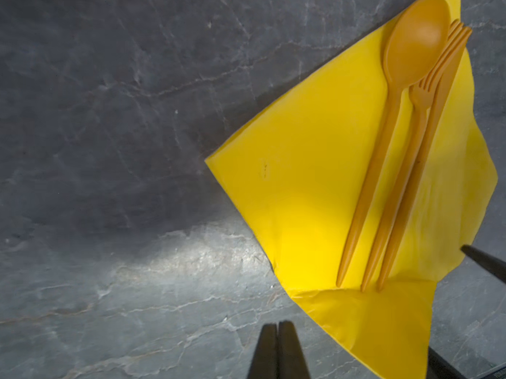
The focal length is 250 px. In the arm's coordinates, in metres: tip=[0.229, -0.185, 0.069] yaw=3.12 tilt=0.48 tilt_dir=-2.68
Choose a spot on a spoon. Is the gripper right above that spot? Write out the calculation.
Spoon: pixel (415, 44)
Going straight down, the gripper lands at: (228, 266)
Gap right in the image ≈ 0.113 m
Gap up in the image ≈ 0.119 m
Image right, in the arm's axes = (cos(yaw), sin(yaw)) = (cos(3.12), sin(3.12)) = (-1.000, 0.022)
Image up, in the arm's axes = (-sin(yaw), cos(yaw)) = (-0.022, -1.000)
Move = gap right × image right + gap up × image up = 0.113 × (-1.000, 0.022) + 0.119 × (-0.022, -1.000) = (-0.116, -0.117) m
Target = tip + move = (0.229, -0.185) + (-0.116, -0.117) = (0.113, -0.302) m
Distance to move = √((-0.116)² + (-0.117)²) = 0.165 m
Lined up (within 0.02 m)? 0.165 ≥ 0.02, so no
